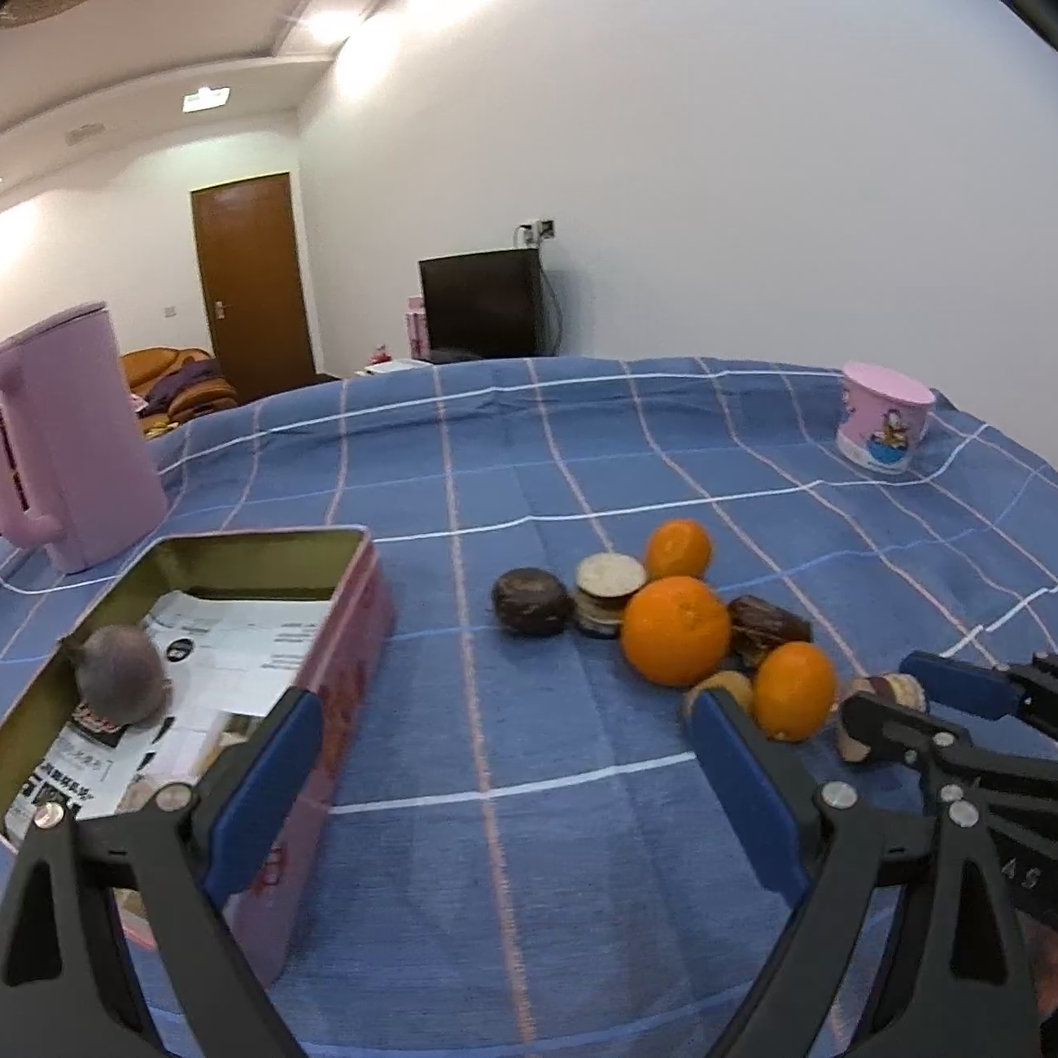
**Question:** Before I do anything, I need to know how wide the dark round fruit at (x=529, y=601) is.
A: 6.4cm
B: 2.0cm
C: 3.6cm
**Answer:** C: 3.6cm

**Question:** Please report the distance between the lens and the pink cartoon mug at (x=886, y=405).
A: 86.8cm
B: 32.7cm
C: 53.3cm
D: 20.1cm
**Answer:** B: 32.7cm

**Question:** Compute the depth of the dark round fruit at (x=529, y=601) in camera coordinates.
A: 36.2cm
B: 13.1cm
C: 21.8cm
**Answer:** C: 21.8cm

**Question:** Length of the straight line joining the pink cartoon mug at (x=886, y=405) and the pink tin box at (x=348, y=585)?
A: 96.4cm
B: 452.8cm
C: 44.5cm
D: 208.9cm
**Answer:** C: 44.5cm

